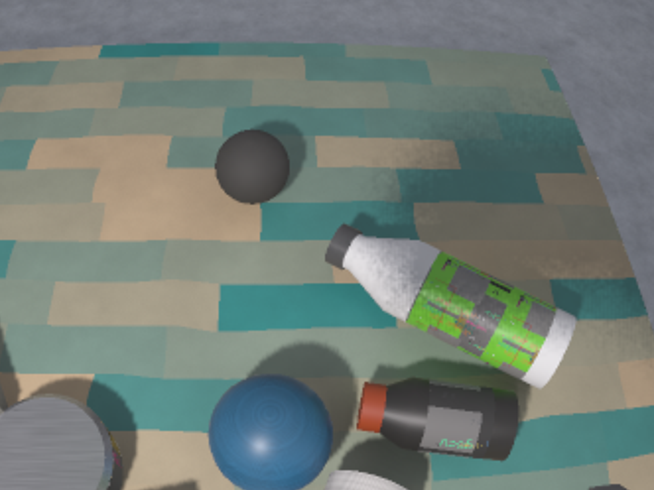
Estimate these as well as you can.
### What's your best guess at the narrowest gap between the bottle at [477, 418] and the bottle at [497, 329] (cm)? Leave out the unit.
1.5

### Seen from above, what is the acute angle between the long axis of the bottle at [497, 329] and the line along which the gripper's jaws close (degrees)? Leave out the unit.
30

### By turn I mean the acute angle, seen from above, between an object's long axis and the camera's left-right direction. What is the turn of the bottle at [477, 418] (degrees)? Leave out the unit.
9

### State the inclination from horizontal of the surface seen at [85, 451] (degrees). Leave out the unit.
0

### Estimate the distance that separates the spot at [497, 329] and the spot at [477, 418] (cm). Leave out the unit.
6.1

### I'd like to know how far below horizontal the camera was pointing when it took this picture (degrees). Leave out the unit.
54

